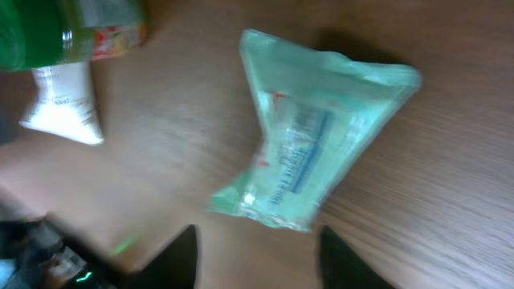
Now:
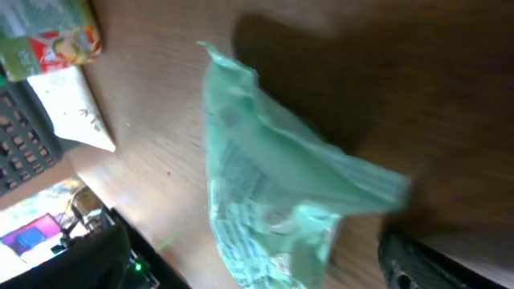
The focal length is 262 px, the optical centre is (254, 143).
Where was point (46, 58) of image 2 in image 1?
[99, 48]
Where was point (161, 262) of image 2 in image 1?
[115, 264]
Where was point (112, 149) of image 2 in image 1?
[94, 142]
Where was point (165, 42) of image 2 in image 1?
[232, 53]
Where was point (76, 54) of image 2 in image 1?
[124, 47]
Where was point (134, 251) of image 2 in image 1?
[81, 257]
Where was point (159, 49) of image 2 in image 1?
[221, 57]
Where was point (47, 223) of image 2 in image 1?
out of view
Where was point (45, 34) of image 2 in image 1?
[108, 28]
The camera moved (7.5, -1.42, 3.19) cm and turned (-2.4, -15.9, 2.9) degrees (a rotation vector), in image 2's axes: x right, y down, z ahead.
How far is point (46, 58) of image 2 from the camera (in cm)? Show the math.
In image 1: (99, 48)
Lens distortion: small
With the camera's turn undone = (99, 48) rotated by (2.4, 15.9, -2.9) degrees = (180, 52)
Parallax in x = 180 - 46 = 134 px
Pixels from centre = 180 - 254 = -74 px
Depth = (focal length * move right - pixels from centre * move ahead) / parallax = (262 * 7.5 - (-74) * 3.19) / 134 = (1965 - (-236.06)) / 134 = 2201.06 / 134 = 16.4 cm
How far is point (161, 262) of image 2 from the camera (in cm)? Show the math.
In image 1: (115, 264)
Lens distortion: small
With the camera's turn undone = (115, 264) rotated by (2.4, 15.9, -2.9) degrees = (205, 245)
Parallax in x = 205 - 161 = 44 px
Pixels from centre = 205 - 254 = -49 px
Depth = (focal length * move right - pixels from centre * move ahead) / parallax = (262 * 7.5 - (-49) * 3.19) / 44 = (1965 - (-156.31)) / 44 = 2121.31 / 44 = 48.2 cm
